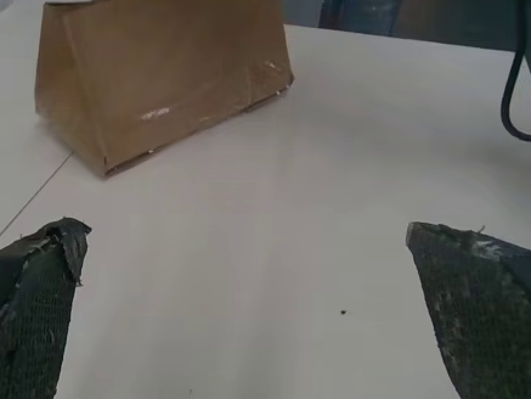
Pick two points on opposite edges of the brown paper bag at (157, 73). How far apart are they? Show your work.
Physical span ≈ 22.0 cm
Endpoints: (37, 97), (286, 49)
Apparent span = √((286 - 37)² + (97 - 49)²) = 254 px
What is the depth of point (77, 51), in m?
0.32
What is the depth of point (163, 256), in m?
0.31
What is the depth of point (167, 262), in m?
0.31
